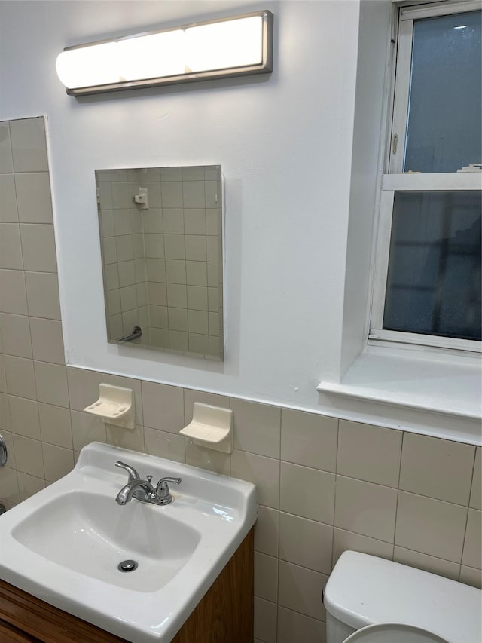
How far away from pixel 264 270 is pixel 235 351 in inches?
9.6

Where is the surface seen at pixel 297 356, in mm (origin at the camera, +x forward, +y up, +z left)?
(1179, -92, -148)

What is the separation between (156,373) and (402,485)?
0.75 meters

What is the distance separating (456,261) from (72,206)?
1137 millimetres

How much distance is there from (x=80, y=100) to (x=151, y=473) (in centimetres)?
112

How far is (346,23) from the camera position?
963mm

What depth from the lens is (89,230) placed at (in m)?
1.37

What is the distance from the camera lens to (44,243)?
4.80 ft

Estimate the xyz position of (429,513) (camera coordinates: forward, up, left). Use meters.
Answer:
(1.09, -0.46, -0.45)

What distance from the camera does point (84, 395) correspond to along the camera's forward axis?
4.99ft

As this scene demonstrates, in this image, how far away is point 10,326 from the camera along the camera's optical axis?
162 cm

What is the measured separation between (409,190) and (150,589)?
4.18 ft

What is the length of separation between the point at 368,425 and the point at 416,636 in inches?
16.9

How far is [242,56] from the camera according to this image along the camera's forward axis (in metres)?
1.04

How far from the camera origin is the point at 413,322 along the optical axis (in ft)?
4.44

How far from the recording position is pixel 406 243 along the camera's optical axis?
4.33 ft

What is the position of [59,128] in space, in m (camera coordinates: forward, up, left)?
(1.34, 0.57, 0.54)

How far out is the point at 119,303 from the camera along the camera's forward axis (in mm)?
1387

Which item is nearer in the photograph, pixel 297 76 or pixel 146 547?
pixel 297 76

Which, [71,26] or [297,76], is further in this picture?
[71,26]
